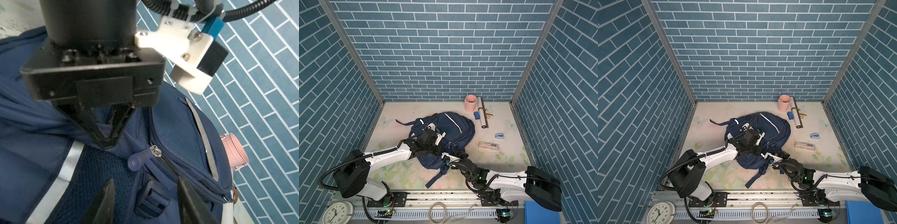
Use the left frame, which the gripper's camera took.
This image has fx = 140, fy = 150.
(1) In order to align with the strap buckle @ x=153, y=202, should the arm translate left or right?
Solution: Right.
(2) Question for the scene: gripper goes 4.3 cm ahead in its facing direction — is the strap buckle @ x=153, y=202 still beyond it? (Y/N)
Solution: N.
